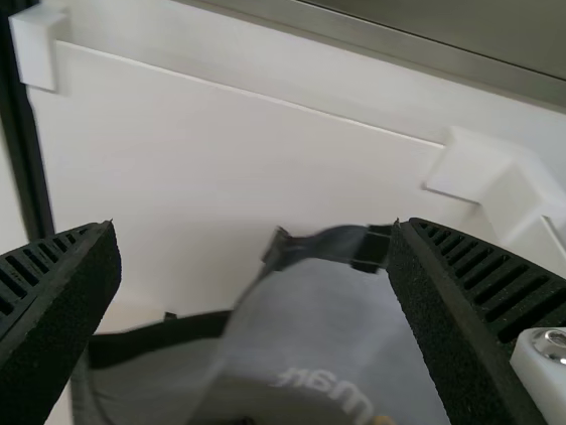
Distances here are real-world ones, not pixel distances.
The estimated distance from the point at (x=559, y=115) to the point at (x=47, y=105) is 64.6 cm.
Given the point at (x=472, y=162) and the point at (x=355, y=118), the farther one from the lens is the point at (x=355, y=118).
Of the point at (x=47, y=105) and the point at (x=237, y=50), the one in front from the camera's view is the point at (x=47, y=105).
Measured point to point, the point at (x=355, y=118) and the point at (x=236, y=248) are 24.8 cm apart.
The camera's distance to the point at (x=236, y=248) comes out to 52.1 cm.
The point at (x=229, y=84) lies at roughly 53.9 cm from the camera.
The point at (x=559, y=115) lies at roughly 54.8 cm from the camera.
